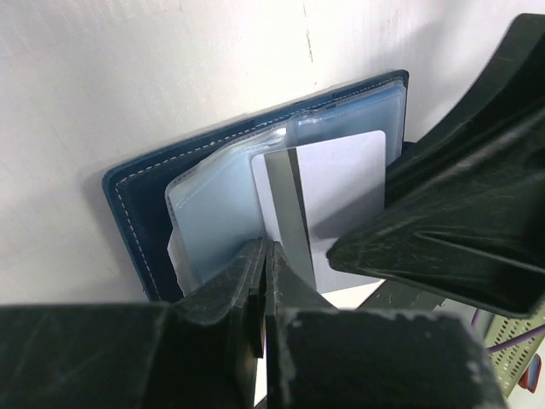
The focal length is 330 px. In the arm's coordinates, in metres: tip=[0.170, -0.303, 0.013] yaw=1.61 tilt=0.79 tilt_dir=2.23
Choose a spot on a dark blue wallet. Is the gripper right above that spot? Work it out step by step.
Dark blue wallet: at (134, 185)
Spot straight below the gripper: (256, 237)
Gap right in the picture ≈ -0.049 m
Gap up in the picture ≈ 0.040 m
Picture right, in the arm's axes = (cos(yaw), sin(yaw)) = (cos(1.61), sin(1.61)) = (-0.039, 0.999)
Picture up, in the arm's axes = (-sin(yaw), cos(yaw)) = (-0.999, -0.039)
Move = gap right × picture right + gap up × picture up = -0.049 × (-0.039, 0.999) + 0.040 × (-0.999, -0.039) = (-0.038, -0.051) m
Goal = tip + move = (0.170, -0.303) + (-0.038, -0.051) = (0.132, -0.354) m
Distance to move = √((-0.038)² + (-0.051)²) = 0.064 m
Lined up (within 0.02 m)? 0.064 ≥ 0.02, so no
